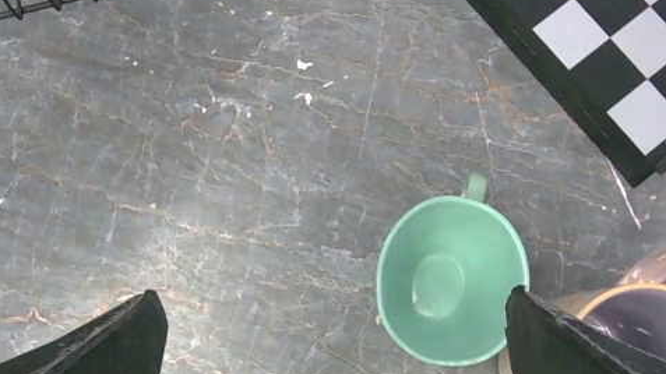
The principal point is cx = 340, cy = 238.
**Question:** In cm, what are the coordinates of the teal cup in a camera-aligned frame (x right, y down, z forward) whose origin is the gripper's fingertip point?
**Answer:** (7.5, 0.1, 24.5)

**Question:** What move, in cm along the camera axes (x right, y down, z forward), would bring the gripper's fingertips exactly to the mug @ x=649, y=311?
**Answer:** (16.2, 2.2, 16.2)

